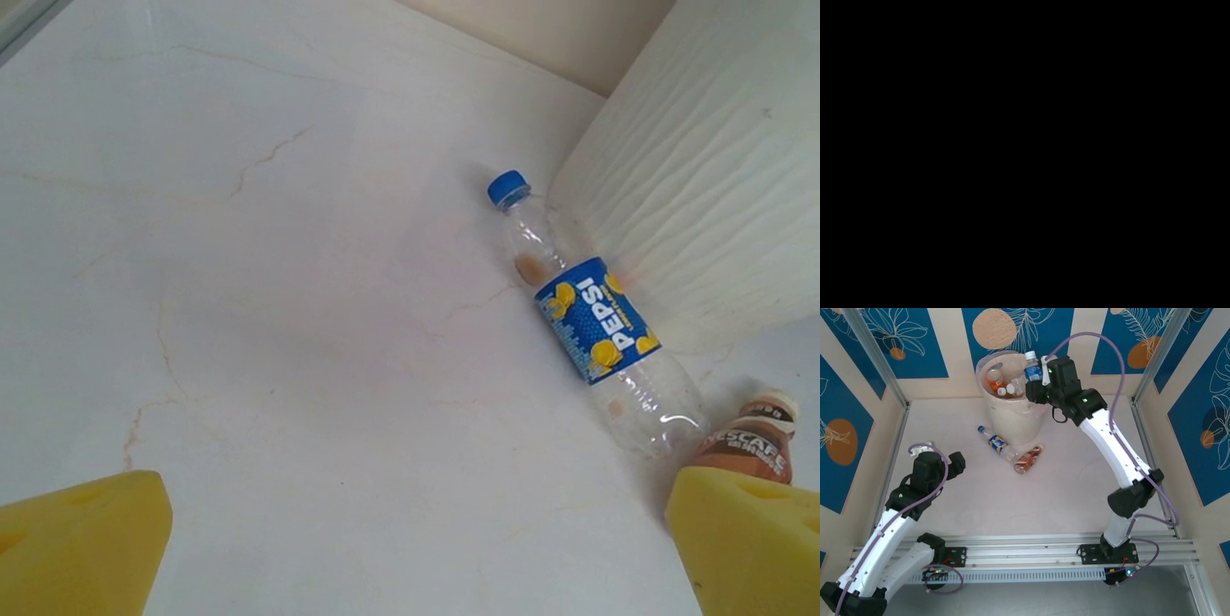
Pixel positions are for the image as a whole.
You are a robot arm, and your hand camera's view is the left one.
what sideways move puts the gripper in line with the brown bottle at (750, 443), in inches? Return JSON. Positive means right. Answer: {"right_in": 8.9}
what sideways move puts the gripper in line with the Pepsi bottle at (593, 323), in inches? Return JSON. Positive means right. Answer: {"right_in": 4.7}
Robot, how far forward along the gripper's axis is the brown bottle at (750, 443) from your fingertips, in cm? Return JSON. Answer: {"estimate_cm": 19.6}
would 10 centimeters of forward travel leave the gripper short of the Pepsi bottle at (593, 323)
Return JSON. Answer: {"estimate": true}
